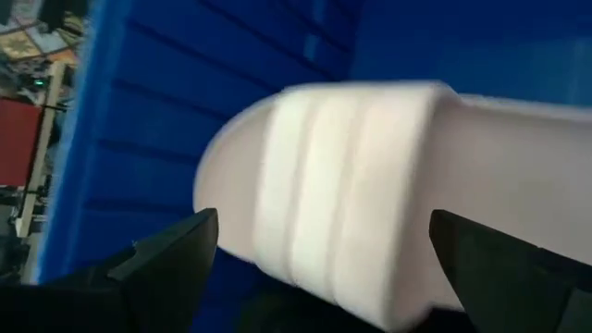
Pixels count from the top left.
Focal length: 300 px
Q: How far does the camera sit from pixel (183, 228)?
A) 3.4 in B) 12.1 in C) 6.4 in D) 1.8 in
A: A
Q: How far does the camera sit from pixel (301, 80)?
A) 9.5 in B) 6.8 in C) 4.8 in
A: A
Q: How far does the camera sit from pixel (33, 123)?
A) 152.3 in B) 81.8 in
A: B
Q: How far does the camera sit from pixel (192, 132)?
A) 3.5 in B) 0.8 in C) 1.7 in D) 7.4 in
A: D
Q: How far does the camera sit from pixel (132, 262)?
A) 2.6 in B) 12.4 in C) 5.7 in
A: A
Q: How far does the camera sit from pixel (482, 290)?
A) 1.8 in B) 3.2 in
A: B
